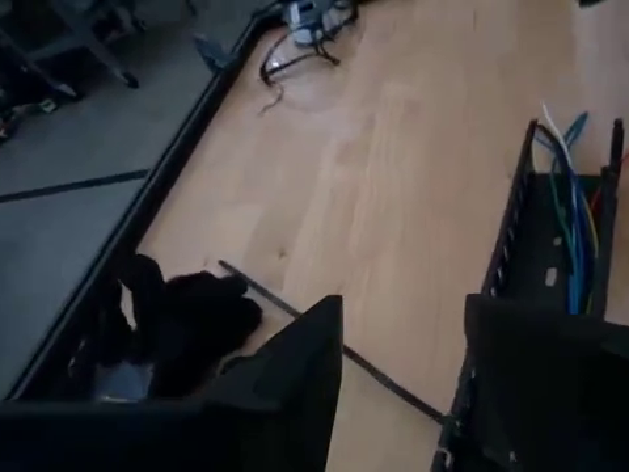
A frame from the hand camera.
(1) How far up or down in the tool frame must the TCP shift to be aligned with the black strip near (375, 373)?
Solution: Down by 3.8 in
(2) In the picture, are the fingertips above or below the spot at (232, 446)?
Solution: Above
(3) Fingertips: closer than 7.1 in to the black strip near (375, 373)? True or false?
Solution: True
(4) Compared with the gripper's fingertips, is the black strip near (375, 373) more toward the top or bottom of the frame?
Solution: Bottom
